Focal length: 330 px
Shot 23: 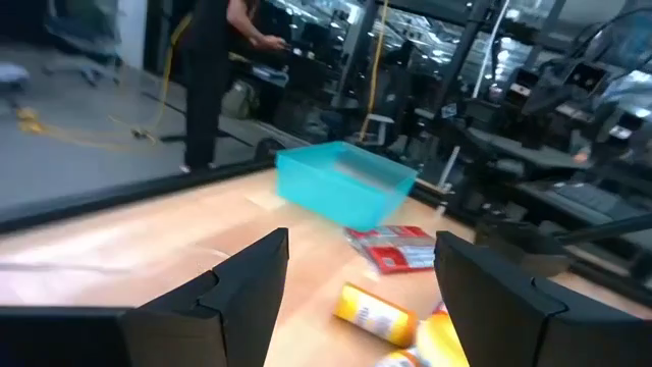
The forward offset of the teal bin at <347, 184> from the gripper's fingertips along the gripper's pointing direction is 14.0 inches.
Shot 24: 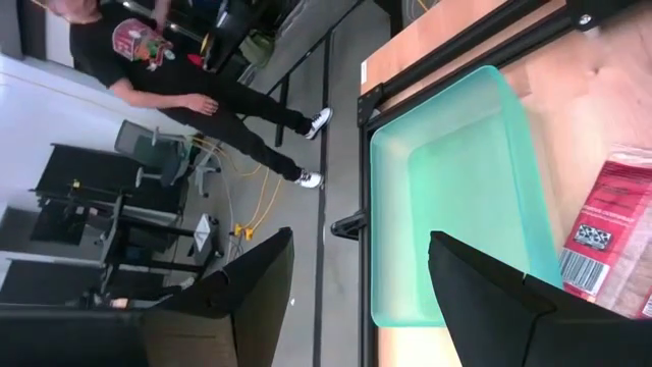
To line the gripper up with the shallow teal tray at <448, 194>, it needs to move 5.4 inches to the right.
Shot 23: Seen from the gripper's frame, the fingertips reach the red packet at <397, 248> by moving 3.5 inches to the right, 7.5 inches down and 12.6 inches forward.
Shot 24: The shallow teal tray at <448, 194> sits 16.3 inches from the camera.
